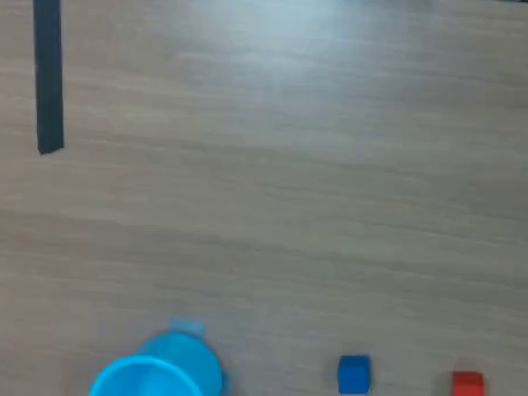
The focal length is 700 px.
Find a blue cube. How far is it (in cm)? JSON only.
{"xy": [355, 375], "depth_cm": 60.0}
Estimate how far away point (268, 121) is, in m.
0.575
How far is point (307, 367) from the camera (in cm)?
63.3
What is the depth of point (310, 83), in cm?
56.3
